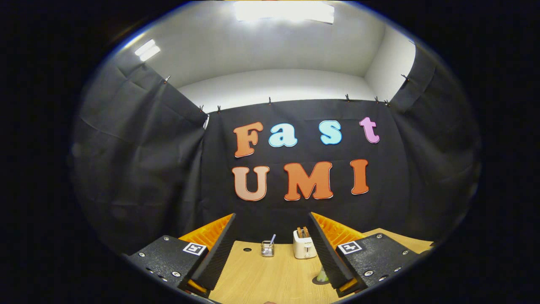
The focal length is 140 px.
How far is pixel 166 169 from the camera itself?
2.152 ft

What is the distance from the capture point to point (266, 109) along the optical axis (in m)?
1.137

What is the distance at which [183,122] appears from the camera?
871 millimetres

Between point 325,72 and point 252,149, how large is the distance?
237.0 cm

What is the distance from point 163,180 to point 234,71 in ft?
8.163

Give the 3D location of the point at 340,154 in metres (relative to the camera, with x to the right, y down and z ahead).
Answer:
(0.457, -0.025, 0.885)

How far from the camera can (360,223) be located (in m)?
0.717

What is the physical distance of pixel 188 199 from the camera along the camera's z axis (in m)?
0.786

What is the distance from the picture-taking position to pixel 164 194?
0.599m

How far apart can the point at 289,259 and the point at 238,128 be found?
1095mm

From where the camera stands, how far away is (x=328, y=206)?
2.590 ft

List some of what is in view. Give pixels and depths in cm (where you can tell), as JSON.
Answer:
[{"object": "small wire holder", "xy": [267, 248]}, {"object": "white ceiling", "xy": [270, 46]}, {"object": "white toaster", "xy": [304, 245], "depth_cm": 50.1}]

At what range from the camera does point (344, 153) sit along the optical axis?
88.2 cm

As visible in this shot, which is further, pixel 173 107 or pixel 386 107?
pixel 386 107

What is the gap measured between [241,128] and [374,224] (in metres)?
1.360

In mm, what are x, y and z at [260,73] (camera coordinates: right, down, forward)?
(-253, -1753, 2083)

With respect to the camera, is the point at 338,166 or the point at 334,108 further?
the point at 334,108
